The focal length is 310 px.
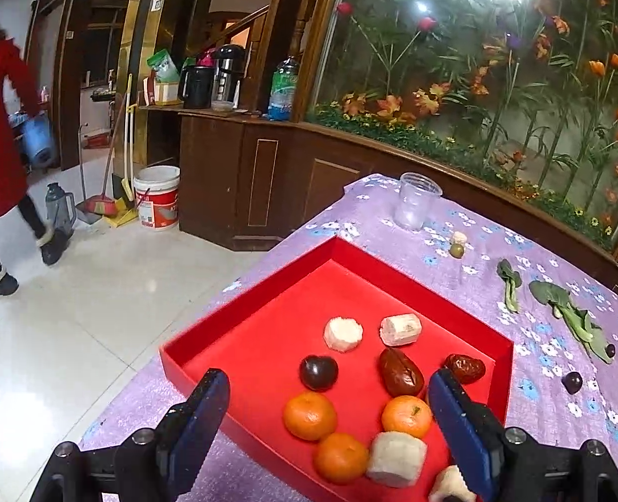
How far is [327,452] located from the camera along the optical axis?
0.152 meters

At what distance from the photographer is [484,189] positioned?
3.887ft

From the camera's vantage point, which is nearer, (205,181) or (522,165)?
(522,165)

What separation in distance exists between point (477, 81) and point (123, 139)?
80.22 inches

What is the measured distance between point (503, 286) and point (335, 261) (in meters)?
0.293

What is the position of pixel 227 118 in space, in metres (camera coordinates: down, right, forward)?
(-0.645, -0.394, 1.345)

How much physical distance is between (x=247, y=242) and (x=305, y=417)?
1581 millimetres

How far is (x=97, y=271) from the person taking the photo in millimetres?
1367

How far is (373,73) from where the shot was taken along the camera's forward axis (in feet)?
4.101

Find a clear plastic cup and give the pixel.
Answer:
[415, 199]

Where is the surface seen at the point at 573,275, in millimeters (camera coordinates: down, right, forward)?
(36, 659, 557)

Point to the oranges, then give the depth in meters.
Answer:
(310, 415), 0.171 meters

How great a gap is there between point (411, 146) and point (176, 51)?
159.1 centimetres

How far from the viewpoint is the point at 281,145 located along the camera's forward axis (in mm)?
1469

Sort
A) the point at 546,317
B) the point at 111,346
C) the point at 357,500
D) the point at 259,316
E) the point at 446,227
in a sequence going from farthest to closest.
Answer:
the point at 111,346
the point at 446,227
the point at 546,317
the point at 259,316
the point at 357,500

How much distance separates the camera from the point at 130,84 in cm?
146.4

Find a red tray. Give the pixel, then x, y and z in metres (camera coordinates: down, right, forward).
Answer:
[251,298], at (0.040, -0.049, 0.258)

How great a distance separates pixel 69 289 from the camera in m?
1.219

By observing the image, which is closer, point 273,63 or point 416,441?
point 416,441

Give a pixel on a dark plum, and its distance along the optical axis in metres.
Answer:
(572, 381), 0.243 metres

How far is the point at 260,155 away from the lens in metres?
1.469
